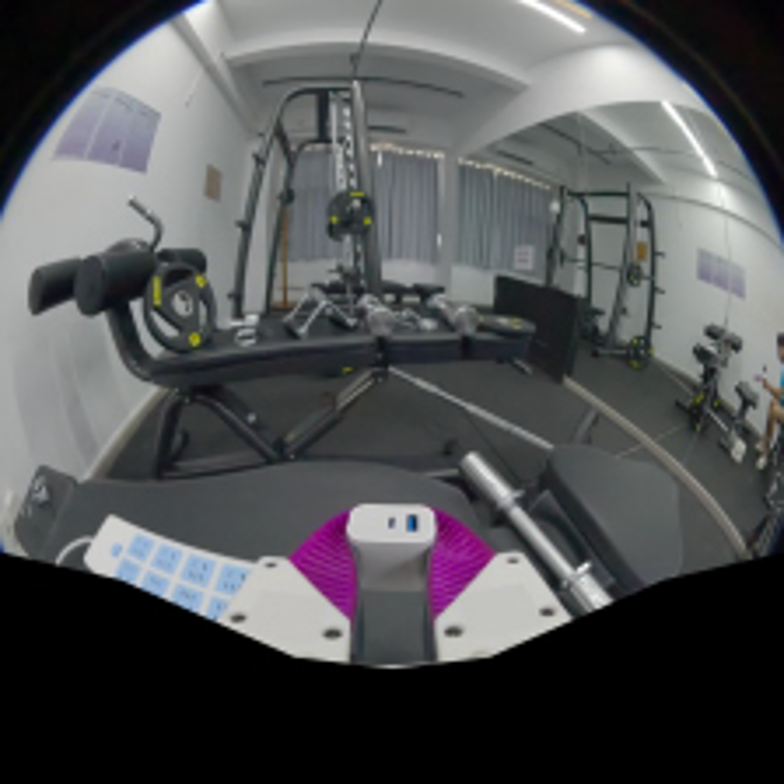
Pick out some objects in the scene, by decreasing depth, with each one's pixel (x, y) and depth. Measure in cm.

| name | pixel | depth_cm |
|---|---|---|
| grey curtain | [498, 215] | 422.3 |
| grey curtain | [404, 183] | 375.6 |
| black panel | [554, 313] | 213.8 |
| silver dumbbell bar | [579, 586] | 25.5 |

